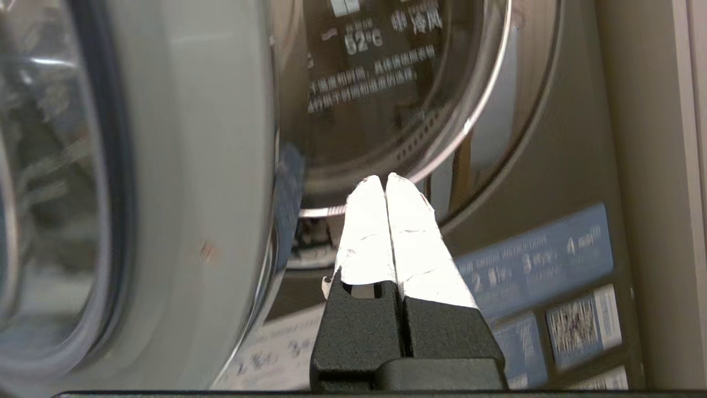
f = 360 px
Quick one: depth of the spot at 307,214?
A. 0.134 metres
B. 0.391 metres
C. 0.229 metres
B

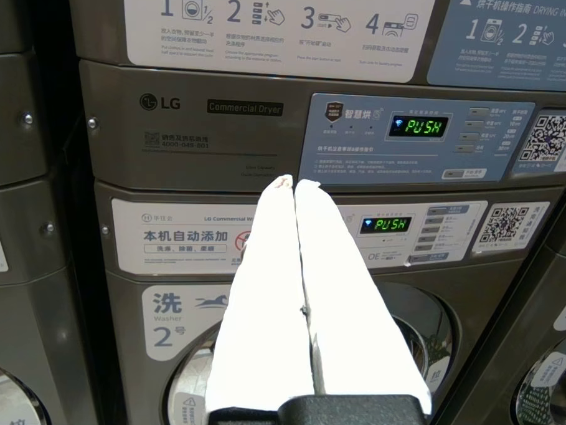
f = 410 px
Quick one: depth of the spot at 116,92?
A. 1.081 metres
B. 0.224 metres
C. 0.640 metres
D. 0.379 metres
D

